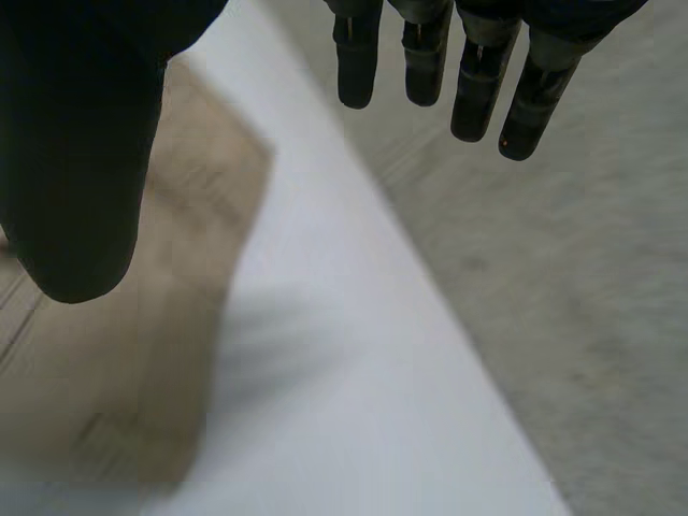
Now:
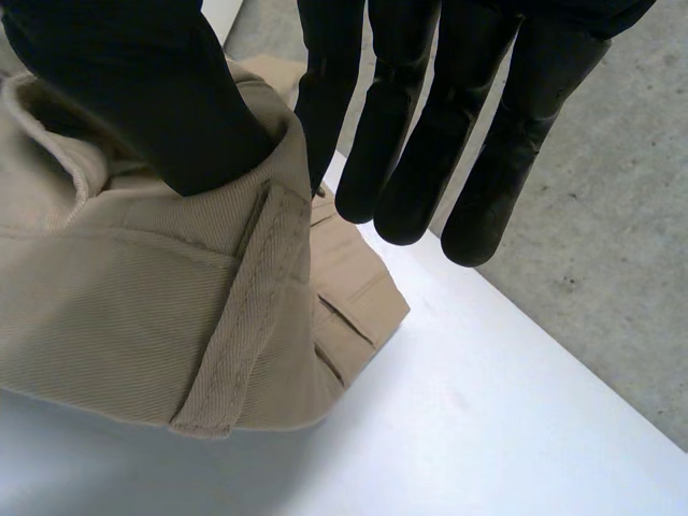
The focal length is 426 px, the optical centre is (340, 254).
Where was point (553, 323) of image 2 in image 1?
[452, 295]
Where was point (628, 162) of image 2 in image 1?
[553, 166]
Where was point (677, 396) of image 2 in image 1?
[531, 381]
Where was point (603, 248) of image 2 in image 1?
[511, 239]
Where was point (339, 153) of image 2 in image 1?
[317, 95]
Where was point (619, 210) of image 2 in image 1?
[534, 207]
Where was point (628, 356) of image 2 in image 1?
[504, 338]
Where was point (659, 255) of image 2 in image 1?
[554, 256]
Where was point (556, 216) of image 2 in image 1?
[481, 200]
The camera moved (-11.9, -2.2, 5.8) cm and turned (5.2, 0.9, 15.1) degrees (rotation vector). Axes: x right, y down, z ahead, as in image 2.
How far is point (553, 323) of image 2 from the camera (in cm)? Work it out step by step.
Same point in image 1: (452, 295)
Lens distortion: small
Without the rotation = (452, 295) rotated by (-5.2, -0.9, -15.1) degrees = (458, 304)
Parallax in x = 458 - 553 = -95 px
Pixels from centre = 458 - 340 = 118 px
Depth = (focal length · move right - pixels from centre · move ahead) / parallax = (426 · (-11.9) - 118 · 5.8) / (-95) = (-5069.4 - 684.4) / (-95) = -5753.8 / (-95) = 60.6 cm
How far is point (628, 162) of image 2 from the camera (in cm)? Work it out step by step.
Same point in image 1: (553, 166)
Lens distortion: small
Without the rotation = (553, 166) rotated by (-5.2, -0.9, -15.1) degrees = (516, 156)
Parallax in x = 516 - 628 = -112 px
Pixels from centre = 516 - 340 = 176 px
Depth = (focal length · move right - pixels from centre · move ahead) / parallax = (426 · (-11.9) - 176 · 5.8) / (-112) = (-5069.4 - 1020.8) / (-112) = -6090.2 / (-112) = 54.4 cm
